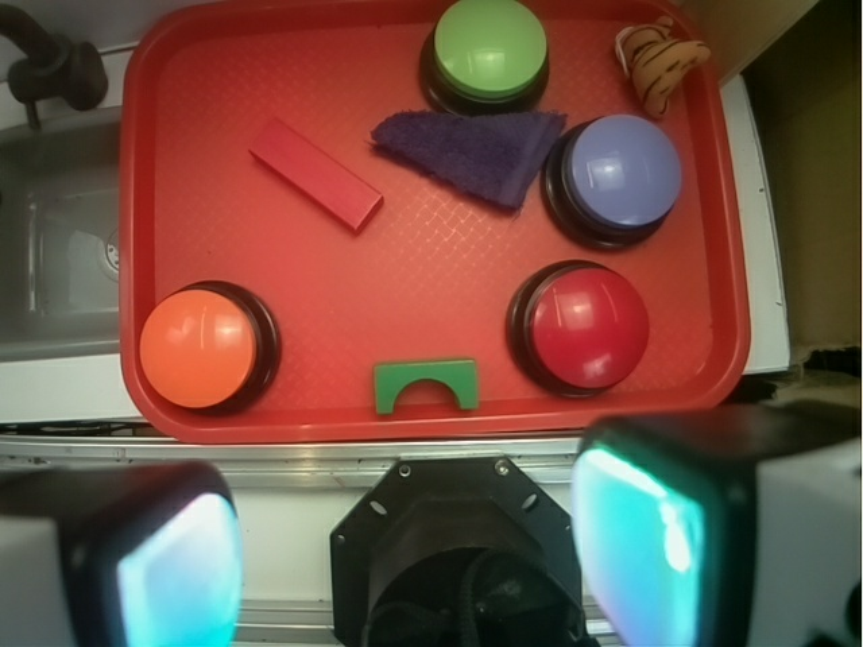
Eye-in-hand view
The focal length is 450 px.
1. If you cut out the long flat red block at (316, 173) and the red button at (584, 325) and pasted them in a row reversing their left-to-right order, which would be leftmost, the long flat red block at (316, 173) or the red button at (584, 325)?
The red button.
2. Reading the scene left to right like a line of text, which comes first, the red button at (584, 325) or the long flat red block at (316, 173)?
The long flat red block.
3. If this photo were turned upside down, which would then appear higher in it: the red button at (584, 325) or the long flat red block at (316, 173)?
The red button.
